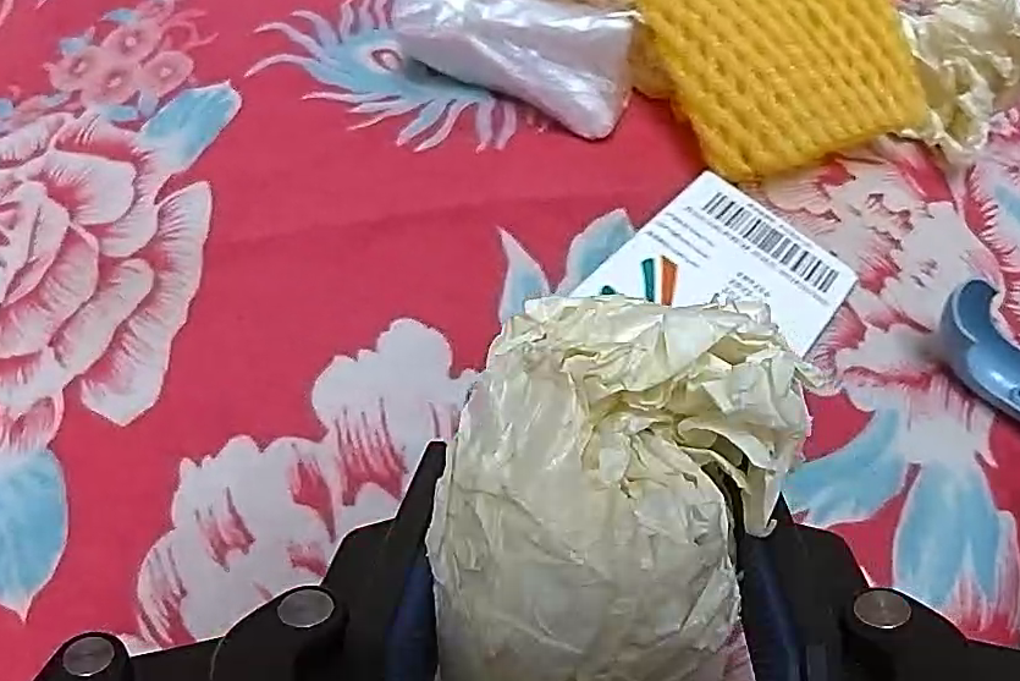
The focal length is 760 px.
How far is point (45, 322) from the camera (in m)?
0.155
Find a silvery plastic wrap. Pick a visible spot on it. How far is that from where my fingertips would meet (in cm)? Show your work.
Where the fingertips would meet: at (601, 465), depth ≈ 13.1 cm
Silvery plastic wrap: at (547, 53), depth ≈ 21.0 cm
Forward = object depth - fingertip depth = 21.0 - 13.1 = 7.9 cm
Right of the fingertips ≈ -1.5 cm
Down from the fingertips ≈ -9.7 cm
Total distance = sqrt(forward^2 + right^2 + down^2) = sqrt(7.9^2 + (-1.5)^2 + (-9.7)^2) = 12.6 cm
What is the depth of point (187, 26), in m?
0.229
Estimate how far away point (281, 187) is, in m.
0.194
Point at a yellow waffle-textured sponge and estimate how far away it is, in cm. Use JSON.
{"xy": [772, 20], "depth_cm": 21.1}
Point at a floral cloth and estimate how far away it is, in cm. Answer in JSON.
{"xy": [154, 274], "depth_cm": 17.1}
